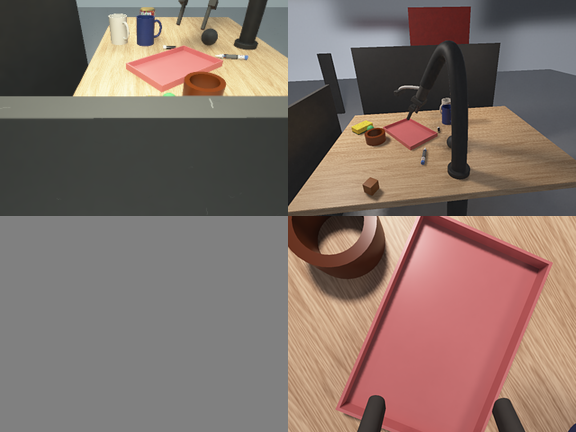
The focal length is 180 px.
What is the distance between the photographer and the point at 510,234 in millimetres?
249

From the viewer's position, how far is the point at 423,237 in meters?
0.24

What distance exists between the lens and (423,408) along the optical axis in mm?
235

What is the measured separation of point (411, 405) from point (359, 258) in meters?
0.19

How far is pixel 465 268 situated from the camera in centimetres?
24.1

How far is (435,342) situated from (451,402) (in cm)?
8.3

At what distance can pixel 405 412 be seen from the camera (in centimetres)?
23.3

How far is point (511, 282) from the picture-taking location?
0.805 ft

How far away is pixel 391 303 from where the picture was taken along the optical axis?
0.766 feet

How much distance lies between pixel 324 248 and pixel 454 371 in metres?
0.24

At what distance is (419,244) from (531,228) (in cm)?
15.7

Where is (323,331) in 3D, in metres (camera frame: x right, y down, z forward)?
(-0.145, 0.010, 0.230)

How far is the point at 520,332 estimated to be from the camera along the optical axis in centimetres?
22.9

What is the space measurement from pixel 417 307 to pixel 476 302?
0.08 metres

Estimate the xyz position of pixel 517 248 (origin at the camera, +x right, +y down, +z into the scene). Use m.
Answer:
(0.107, -0.095, 0.227)

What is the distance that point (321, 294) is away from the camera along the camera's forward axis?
0.755 ft

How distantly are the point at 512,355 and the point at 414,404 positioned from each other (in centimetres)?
14.1

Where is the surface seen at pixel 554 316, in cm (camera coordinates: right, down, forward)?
(17.1, -1.0, 25.2)
